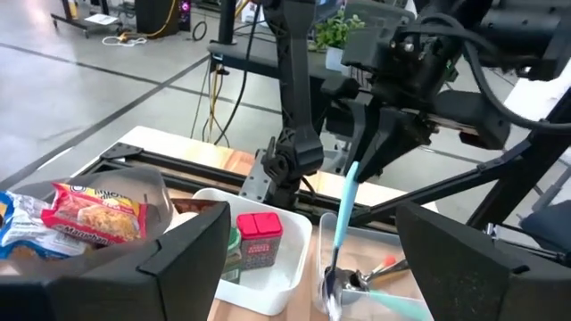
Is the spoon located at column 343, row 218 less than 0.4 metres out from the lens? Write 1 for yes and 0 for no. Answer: 1
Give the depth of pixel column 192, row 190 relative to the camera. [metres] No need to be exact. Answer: 0.57
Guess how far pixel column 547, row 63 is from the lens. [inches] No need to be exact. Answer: 9
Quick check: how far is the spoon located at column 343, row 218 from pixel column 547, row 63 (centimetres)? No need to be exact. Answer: 21
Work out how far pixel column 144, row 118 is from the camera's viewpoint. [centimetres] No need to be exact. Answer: 235
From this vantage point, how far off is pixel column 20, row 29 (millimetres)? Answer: 3404
